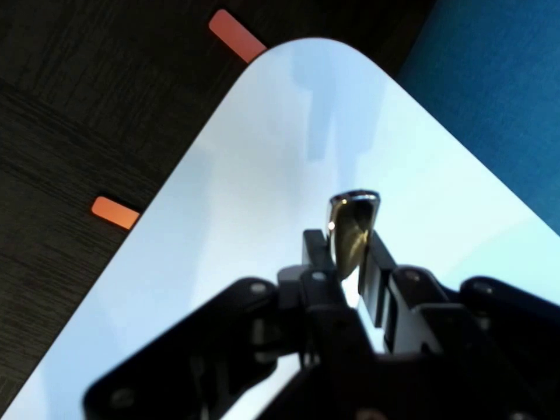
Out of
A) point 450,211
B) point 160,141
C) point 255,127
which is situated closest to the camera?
point 255,127

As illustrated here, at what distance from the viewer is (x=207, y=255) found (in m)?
0.20

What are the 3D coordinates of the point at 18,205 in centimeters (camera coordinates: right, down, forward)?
(-48.5, -0.9, 77.4)

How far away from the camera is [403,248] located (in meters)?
0.22

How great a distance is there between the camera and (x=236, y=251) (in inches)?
8.16

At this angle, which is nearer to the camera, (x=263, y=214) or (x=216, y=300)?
(x=216, y=300)

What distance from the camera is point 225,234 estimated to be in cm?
20.3

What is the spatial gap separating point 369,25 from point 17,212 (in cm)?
72.1

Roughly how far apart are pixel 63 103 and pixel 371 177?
68.2cm

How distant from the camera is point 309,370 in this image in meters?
0.09

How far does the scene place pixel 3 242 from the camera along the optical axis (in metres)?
0.80

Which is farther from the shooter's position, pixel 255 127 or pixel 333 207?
pixel 255 127

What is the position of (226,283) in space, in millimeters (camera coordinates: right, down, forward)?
(-27, 37, 214)

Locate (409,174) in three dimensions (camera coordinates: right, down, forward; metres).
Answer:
(0.061, -0.017, 0.207)

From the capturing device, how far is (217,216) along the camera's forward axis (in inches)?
7.80

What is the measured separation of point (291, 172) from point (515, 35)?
295mm

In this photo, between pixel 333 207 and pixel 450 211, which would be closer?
pixel 333 207

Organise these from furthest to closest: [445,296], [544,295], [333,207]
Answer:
1. [544,295]
2. [333,207]
3. [445,296]

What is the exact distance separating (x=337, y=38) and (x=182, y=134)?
320 mm

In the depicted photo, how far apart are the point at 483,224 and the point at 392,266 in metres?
0.11

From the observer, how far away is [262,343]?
4.76 inches

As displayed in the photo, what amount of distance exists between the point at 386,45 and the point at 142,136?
1.519 ft

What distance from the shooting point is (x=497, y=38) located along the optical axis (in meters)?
0.38
